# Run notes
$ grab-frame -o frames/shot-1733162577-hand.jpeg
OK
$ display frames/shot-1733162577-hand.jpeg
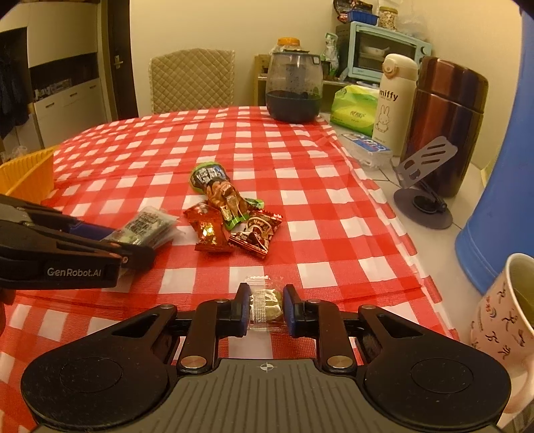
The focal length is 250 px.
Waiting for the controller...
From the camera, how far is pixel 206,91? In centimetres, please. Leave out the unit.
106.6
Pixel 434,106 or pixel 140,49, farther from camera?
pixel 140,49
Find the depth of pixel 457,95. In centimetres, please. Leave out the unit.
21.9
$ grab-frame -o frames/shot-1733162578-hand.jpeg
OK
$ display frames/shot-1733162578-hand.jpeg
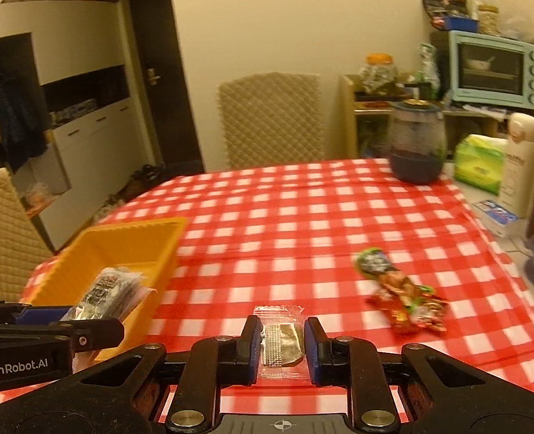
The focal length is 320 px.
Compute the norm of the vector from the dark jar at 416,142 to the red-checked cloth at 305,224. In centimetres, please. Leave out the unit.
28.7
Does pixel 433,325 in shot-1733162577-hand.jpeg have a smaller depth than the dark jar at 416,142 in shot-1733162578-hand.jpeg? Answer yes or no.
yes
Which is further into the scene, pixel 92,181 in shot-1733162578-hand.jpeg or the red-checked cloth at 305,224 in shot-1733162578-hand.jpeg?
pixel 92,181 in shot-1733162578-hand.jpeg
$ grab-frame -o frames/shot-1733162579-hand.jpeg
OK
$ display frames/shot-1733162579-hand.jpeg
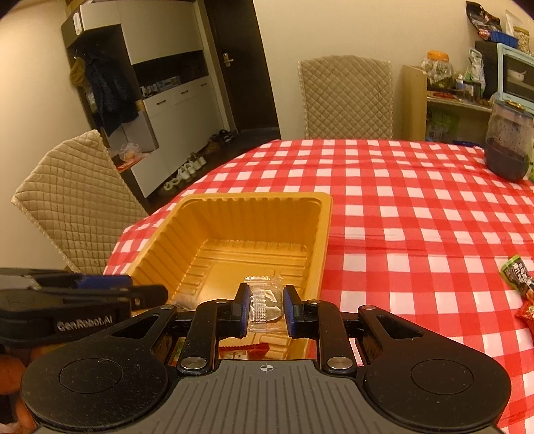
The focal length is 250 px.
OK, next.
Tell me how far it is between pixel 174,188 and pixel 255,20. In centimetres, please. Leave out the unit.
218.7
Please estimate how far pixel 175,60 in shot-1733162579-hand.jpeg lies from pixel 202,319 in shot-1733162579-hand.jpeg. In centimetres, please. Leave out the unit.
299.9
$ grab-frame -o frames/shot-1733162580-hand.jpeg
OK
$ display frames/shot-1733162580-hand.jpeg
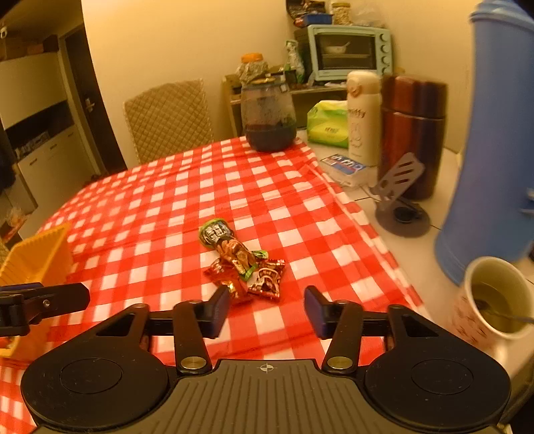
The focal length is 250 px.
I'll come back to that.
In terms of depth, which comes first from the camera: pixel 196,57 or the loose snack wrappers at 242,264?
loose snack wrappers at 242,264
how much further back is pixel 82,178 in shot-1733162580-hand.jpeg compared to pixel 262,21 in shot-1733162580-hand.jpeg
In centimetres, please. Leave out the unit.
141.5
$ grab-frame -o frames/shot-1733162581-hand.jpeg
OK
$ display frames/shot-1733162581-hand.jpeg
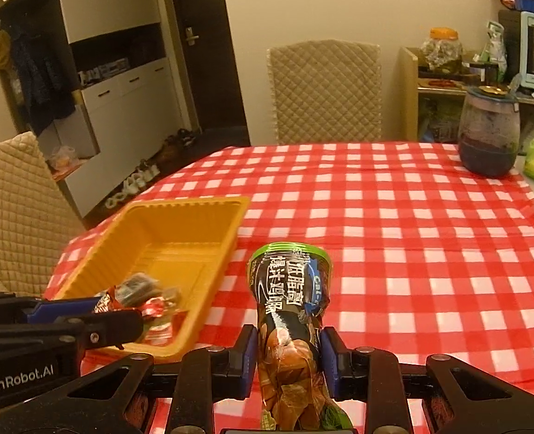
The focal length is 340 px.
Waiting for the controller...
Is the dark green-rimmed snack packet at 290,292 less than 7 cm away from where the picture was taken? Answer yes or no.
no
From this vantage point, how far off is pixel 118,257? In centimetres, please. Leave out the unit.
48.9
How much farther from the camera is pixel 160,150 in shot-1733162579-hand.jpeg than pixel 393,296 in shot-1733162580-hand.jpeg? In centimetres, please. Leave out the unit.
188.6
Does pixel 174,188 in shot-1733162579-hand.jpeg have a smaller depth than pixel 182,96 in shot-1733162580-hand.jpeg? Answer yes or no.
no
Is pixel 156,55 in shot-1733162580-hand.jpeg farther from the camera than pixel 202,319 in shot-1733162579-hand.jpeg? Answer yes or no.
yes
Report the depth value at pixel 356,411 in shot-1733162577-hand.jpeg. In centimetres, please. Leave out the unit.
3.9
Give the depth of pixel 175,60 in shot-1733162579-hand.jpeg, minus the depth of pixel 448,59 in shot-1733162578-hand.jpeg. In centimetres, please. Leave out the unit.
114.6
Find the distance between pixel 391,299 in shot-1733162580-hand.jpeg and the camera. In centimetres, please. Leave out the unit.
23.6
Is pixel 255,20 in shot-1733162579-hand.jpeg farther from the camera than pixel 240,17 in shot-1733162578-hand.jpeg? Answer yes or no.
yes
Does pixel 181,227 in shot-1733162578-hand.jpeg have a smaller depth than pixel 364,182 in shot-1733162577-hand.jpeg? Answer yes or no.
no
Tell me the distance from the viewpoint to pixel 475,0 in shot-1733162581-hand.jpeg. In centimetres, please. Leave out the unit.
105.3
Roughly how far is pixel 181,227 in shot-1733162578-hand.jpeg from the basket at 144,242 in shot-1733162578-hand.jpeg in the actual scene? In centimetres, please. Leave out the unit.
8.3
